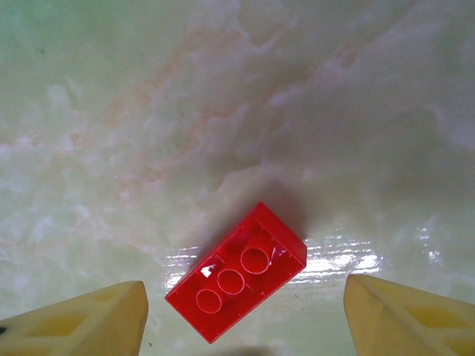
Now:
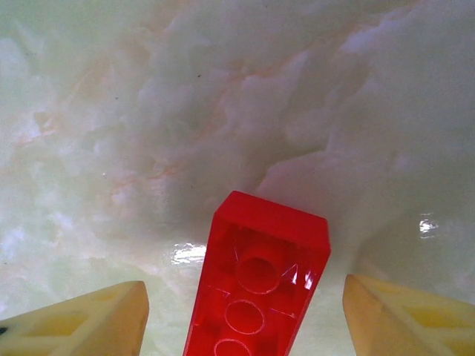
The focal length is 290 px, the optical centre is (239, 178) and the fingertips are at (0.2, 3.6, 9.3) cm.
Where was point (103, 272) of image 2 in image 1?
[108, 251]
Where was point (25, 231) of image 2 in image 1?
[53, 219]
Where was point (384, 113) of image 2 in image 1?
[294, 142]
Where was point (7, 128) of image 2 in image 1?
[49, 143]
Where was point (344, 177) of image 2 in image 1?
[272, 182]
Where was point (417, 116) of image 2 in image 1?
[314, 145]
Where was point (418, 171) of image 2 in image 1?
[318, 179]
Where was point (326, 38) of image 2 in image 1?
[259, 96]
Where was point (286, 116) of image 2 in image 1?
[236, 142]
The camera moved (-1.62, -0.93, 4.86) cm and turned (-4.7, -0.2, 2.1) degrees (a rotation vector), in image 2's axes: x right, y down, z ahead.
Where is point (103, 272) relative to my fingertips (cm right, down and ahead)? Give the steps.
Same point in image 1: (108, 251)
Lens distortion: small
Corrected for the turn = (108, 251) rotated by (4.7, 0.2, -2.1) degrees = (114, 231)
Parallax in y = 231 - 272 = -41 px
Pixels from centre = 231 - 178 = 53 px
Depth = (focal length * move down - pixels from centre * move ahead) / parallax = (290 * (-0.93) - 53 * 4.86) / (-41) = (-269.7 - 257.58) / (-41) = -527.28 / (-41) = 12.9 cm
Right of the camera = (x - centre x) * depth / focal length = (103 - 239) * 12.9 / 290 = -6.0 cm
Down from the camera = (y - centre y) * depth / focal length = (272 - 178) * 12.9 / 290 = 4.2 cm
From the fingertips = (right, down, depth) - fingertips = (-6.0, 4.2, 12.9) - (0.2, 3.6, 9.3) = (-6.2, 0.6, 3.6) cm
Between the fingers? no
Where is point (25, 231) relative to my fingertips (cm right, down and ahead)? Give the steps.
Same point in image 1: (53, 219)
Lens distortion: small
Corrected for the turn = (53, 219) rotated by (4.7, 0.2, -2.1) degrees = (57, 202)
Parallax in x = 57 - 25 = 32 px
Pixels from centre = 57 - 239 = -182 px
Depth = (focal length * move right - pixels from centre * move ahead) / parallax = (290 * (-1.62) - (-182) * 4.86) / 32 = (-469.8 - (-884.52)) / 32 = 414.72 / 32 = 13.0 cm
Right of the camera = (x - centre x) * depth / focal length = (25 - 239) * 13.0 / 290 = -9.6 cm
Down from the camera = (y - centre y) * depth / focal length = (231 - 178) * 13.0 / 290 = 2.4 cm
From the fingertips = (right, down, depth) - fingertips = (-9.6, 2.4, 13.0) - (0.2, 3.6, 9.3) = (-9.8, -1.2, 3.7) cm
Between the fingers? no
